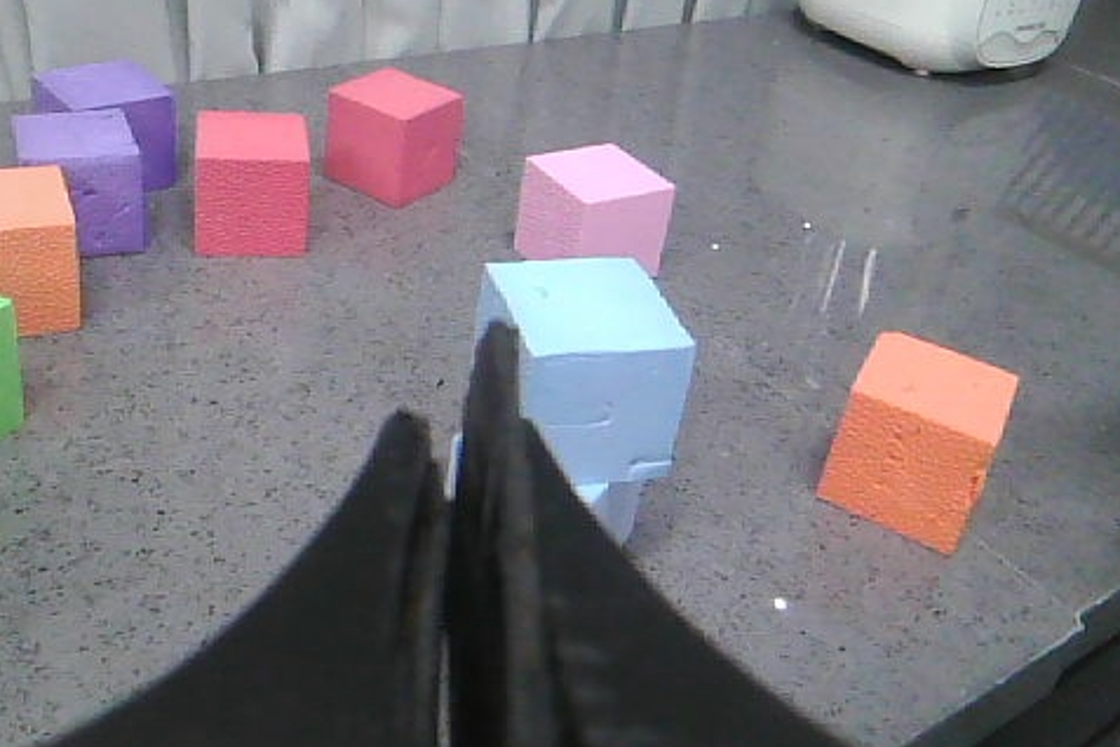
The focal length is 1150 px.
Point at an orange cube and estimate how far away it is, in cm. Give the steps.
Location: (926, 412)
Endpoints: (886, 524), (949, 350)
Apparent span = sqrt((949 - 886)^2 + (524 - 350)^2) = 185 px
Real span: about 8.1 cm
Distance from the camera = focal length * real span / apparent span = 1150 * 8.1 / 185 = 50.4 cm
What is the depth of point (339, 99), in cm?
69.9
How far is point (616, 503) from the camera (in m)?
0.432
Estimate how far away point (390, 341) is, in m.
0.574
